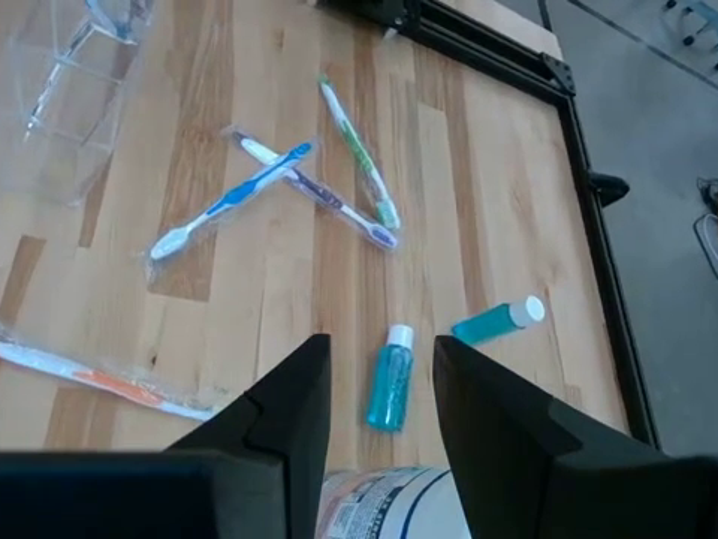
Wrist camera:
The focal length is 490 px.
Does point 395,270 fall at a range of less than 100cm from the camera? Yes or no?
Yes
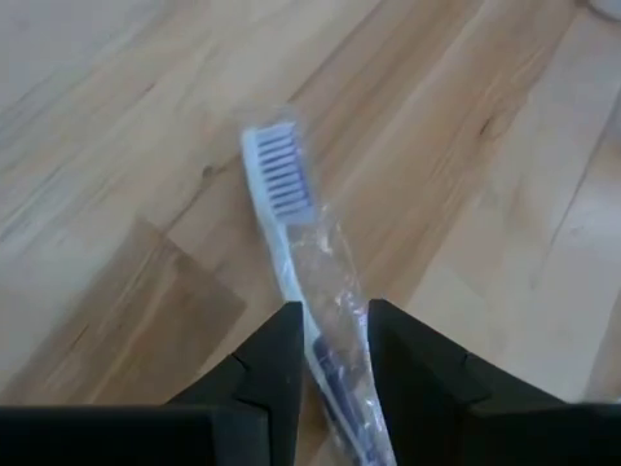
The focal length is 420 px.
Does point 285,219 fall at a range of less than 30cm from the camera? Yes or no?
Yes
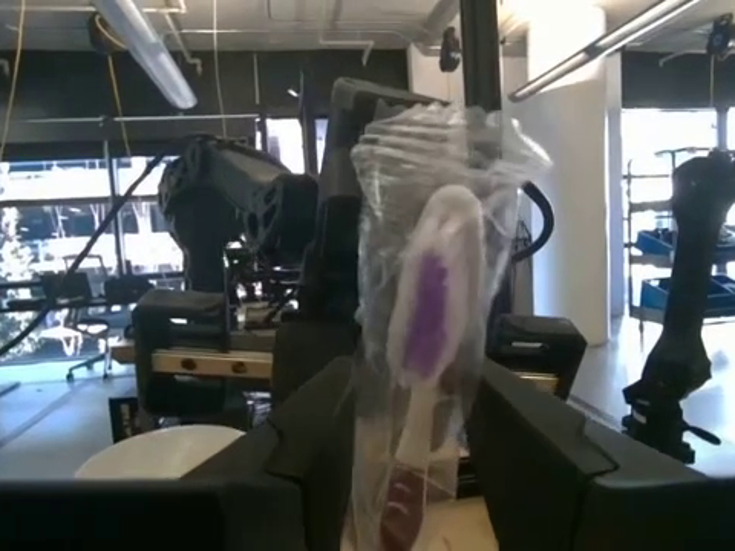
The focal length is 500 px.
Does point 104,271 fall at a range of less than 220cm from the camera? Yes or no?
No
